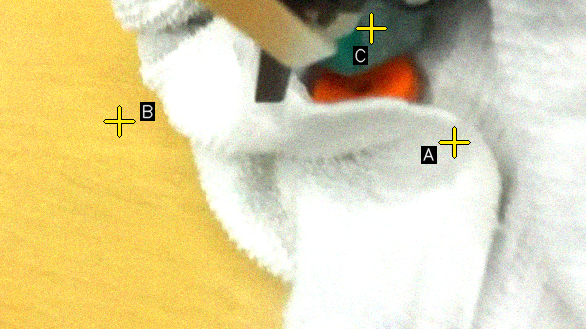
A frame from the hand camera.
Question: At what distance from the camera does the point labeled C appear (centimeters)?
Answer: I'd say 22.0 centimeters.

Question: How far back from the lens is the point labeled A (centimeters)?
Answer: About 22.0 centimeters.

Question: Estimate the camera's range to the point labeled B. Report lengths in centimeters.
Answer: Around 31.1 centimeters.

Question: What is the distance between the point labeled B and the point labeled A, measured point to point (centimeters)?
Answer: 16.4 centimeters

